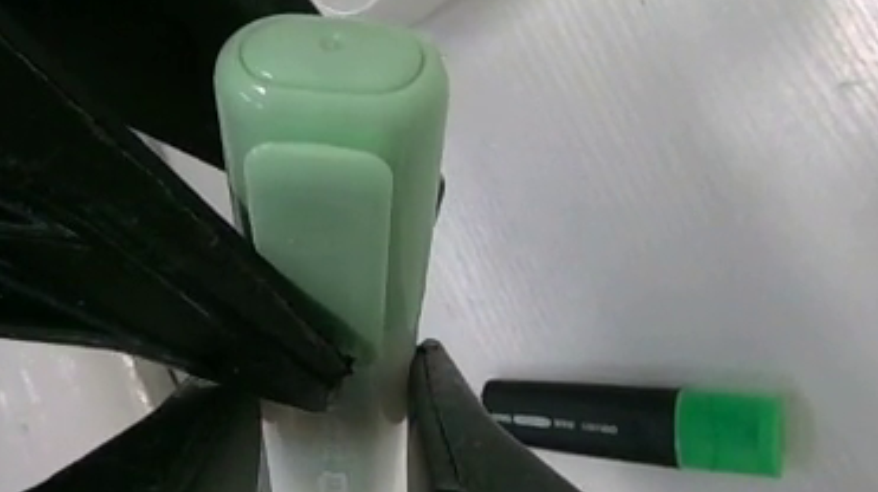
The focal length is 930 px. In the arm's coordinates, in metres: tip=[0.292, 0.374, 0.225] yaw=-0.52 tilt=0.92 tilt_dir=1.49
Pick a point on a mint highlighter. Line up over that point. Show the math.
Mint highlighter: at (327, 188)
Spot straight below the gripper: (641, 261)
Error right in the picture ≈ 0.028 m (measured in the arm's xy plane; from this camera angle, the point appears left of the landing spot)
Error up in the picture ≈ 0.028 m
Picture right, in the arm's axes = (cos(yaw), sin(yaw)) = (cos(-0.52), sin(-0.52)) = (0.868, -0.497)
Picture up, in the arm's axes = (-sin(yaw), cos(yaw)) = (0.497, 0.868)
Move = error right × picture right + error up × picture up = 0.028 × (0.868, -0.497) + 0.028 × (0.497, 0.868) = (0.038, 0.010) m
Target = tip + move = (0.292, 0.374) + (0.038, 0.010) = (0.330, 0.384) m
Length of the move = √(0.038² + 0.010²) = 0.039 m
Already lined up (within 0.02 m)? 0.039 ≥ 0.02, so no
